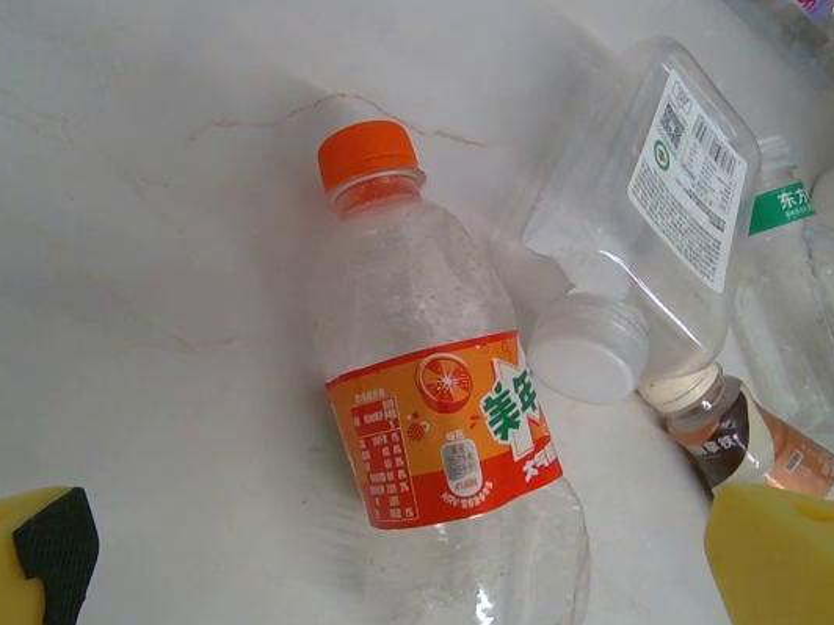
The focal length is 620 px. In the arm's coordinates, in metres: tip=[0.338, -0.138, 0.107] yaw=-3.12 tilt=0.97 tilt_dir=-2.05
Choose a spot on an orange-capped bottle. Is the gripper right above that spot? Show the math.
Orange-capped bottle: pixel (442, 429)
Where the gripper would land: (207, 518)
Error right in the image ≈ 0.038 m
Error up in the image ≈ 0.020 m
Image right, in the arm's axes = (cos(yaw), sin(yaw)) = (cos(-3.12), sin(-3.12)) = (-1.000, -0.022)
Image up, in the arm's axes = (-sin(yaw), cos(yaw)) = (0.022, -1.000)
Move = error right * image right + error up * image up = 0.038 * (-1.000, -0.022) + 0.020 * (0.022, -1.000) = (-0.038, -0.021) m
Target = tip + move = (0.338, -0.138) + (-0.038, -0.021) = (0.300, -0.159) m
Length of the move = sqrt((-0.038)^2 + (-0.021)^2) = 0.043 m
Lined up (within 0.02 m)? 0.043 >= 0.02, so no
